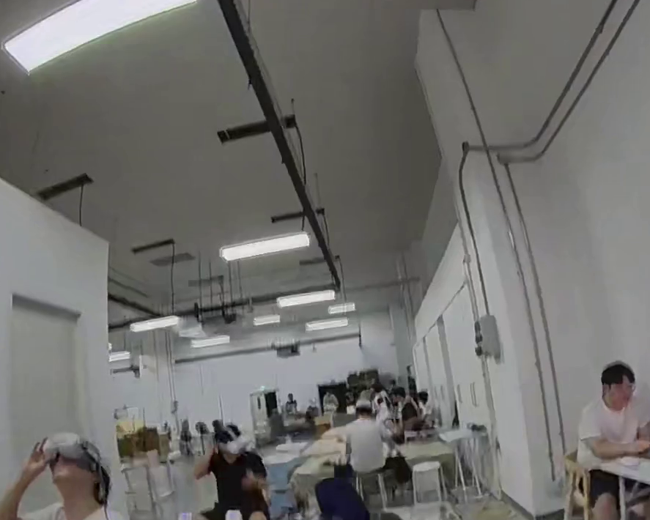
**Question:** What depth would a depth sensor at the camera report for the spot at (639, 56) (m)? Format: JSON
**Answer:** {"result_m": 1.80}

**Question:** What depth would a depth sensor at the camera report for the spot at (537, 362) (m)? Format: JSON
**Answer:** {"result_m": 2.93}

**Question:** What depth would a depth sensor at the camera report for the spot at (602, 305) (m)? Format: JSON
**Answer:** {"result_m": 2.62}

**Question:** What depth would a depth sensor at the camera report for the spot at (247, 44) (m)? Format: JSON
**Answer:** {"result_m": 2.66}

**Question:** What depth would a depth sensor at the camera report for the spot at (371, 313) (m)? Format: JSON
**Answer:** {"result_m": 7.56}

**Question:** What depth would a depth sensor at the camera report for the spot at (157, 180) (m)? Format: JSON
**Answer:** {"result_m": 6.79}

